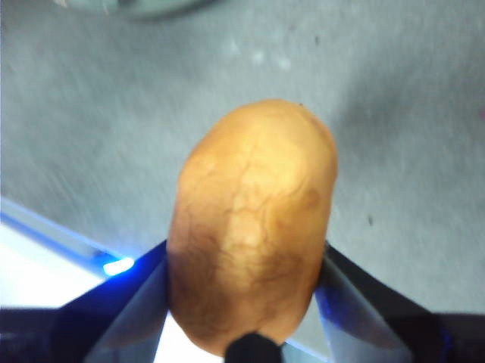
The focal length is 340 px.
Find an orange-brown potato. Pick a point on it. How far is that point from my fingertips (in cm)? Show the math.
Where the fingertips would meet: pixel (248, 246), depth ≈ 13.4 cm
Orange-brown potato: pixel (248, 228), depth ≈ 9.1 cm
Forward = object depth - fingertip depth = 9.1 - 13.4 = -4.3 cm
Right of the fingertips ≈ 0.0 cm
Down from the fingertips ≈ -1.3 cm
Distance = √(forward² + right² + down²) = √((-4.3)² + 0.0² + (-1.3)²) = 4.5 cm
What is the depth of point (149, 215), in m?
0.33
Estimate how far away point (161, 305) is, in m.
0.11
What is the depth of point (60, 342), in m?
0.06
